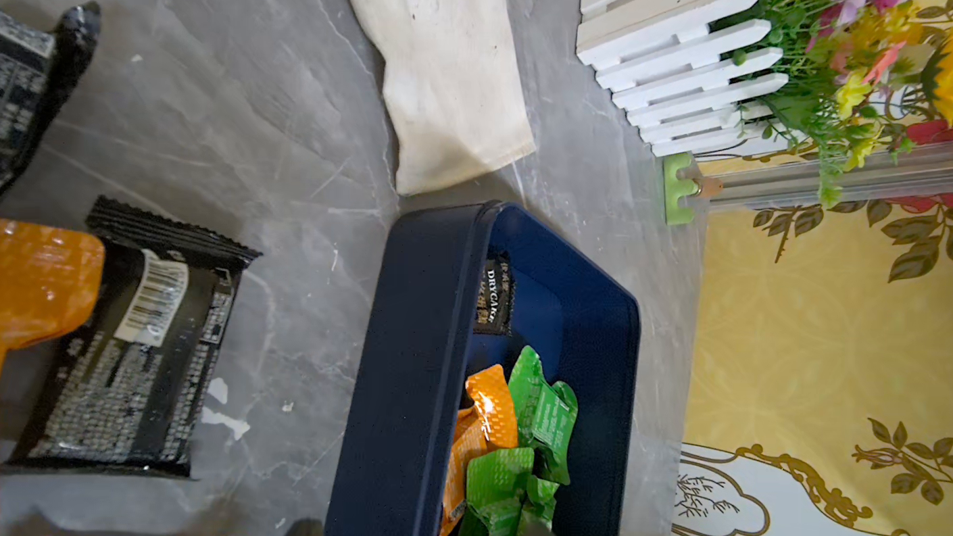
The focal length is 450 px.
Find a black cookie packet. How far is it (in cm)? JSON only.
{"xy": [496, 295], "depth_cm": 25.2}
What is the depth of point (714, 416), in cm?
61.9
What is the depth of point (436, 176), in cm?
23.5
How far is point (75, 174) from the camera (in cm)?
13.8
